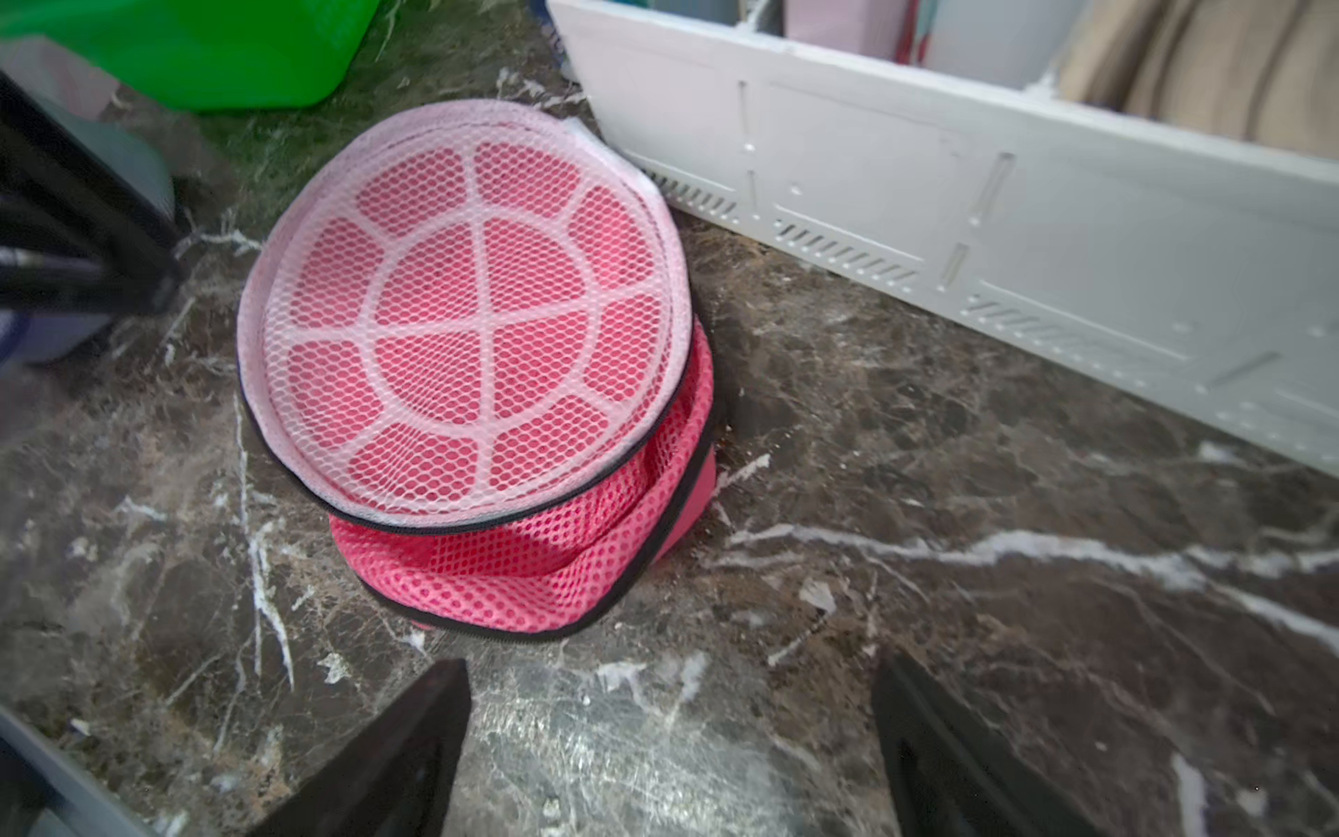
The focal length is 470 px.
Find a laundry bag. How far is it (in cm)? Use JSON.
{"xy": [476, 356], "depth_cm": 19.2}
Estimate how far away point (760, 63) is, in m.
0.14
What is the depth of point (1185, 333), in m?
0.14
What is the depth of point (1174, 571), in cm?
15.0
